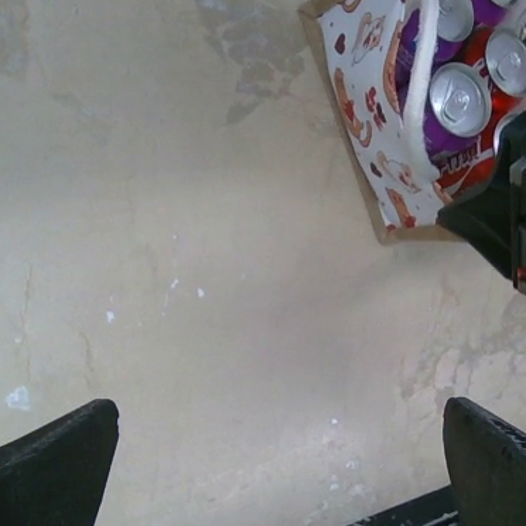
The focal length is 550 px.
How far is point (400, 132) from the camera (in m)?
0.39
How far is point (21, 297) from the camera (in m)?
0.39
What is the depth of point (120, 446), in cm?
41.8
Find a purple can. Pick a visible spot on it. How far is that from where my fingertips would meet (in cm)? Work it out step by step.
Where the fingertips would meet: pixel (279, 410), depth ≈ 14.8 cm
Purple can: pixel (458, 108), depth ≈ 40.6 cm
Ahead = object depth − fingertip depth = 40.6 − 14.8 = 25.8 cm
Right of the fingertips ≈ 11.9 cm
Down from the fingertips ≈ -18.0 cm
Distance = √(ahead² + right² + down²) = √(25.8² + 11.9² + (-18.0)²) = 33.6 cm
